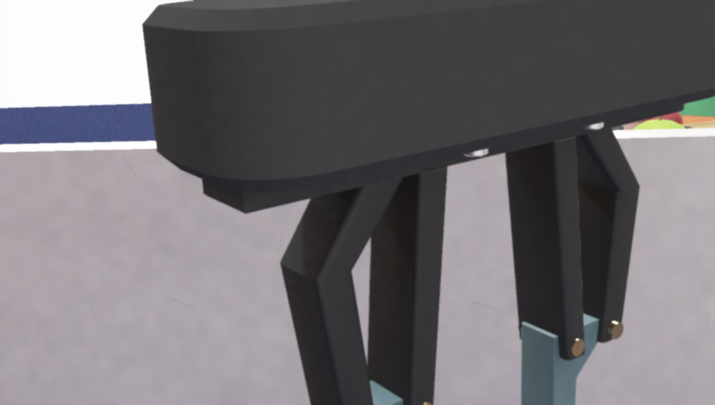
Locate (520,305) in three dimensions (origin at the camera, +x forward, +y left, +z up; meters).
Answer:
(0.225, -0.042, -0.027)

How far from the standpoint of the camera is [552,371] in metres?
0.22

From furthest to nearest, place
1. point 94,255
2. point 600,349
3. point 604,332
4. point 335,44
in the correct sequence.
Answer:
point 94,255, point 600,349, point 604,332, point 335,44

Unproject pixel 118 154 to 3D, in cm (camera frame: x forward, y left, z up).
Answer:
(56.4, 15.6, 3.1)

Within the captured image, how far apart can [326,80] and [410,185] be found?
1.77 inches

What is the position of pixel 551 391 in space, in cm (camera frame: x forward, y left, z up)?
(22.1, -4.9, -4.8)

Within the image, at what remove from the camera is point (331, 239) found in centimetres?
17.0

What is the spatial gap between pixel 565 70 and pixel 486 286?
1.278 feet

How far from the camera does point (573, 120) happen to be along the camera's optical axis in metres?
0.18

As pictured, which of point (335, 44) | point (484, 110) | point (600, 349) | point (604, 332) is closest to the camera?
point (335, 44)

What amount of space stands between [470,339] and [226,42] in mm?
452

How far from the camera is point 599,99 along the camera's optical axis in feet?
0.59

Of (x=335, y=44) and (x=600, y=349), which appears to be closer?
(x=335, y=44)

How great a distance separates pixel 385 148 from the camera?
0.492ft

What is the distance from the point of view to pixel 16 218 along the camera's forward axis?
1.933 ft

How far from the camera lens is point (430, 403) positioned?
0.19 m

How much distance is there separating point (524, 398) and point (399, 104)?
4.42 inches

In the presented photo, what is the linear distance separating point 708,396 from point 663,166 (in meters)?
0.15

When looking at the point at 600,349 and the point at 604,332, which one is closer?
the point at 604,332

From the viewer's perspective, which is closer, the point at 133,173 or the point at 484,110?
the point at 484,110

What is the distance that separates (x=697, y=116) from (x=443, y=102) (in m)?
1.09

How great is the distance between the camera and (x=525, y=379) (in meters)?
0.23

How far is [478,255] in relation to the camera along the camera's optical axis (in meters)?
0.55
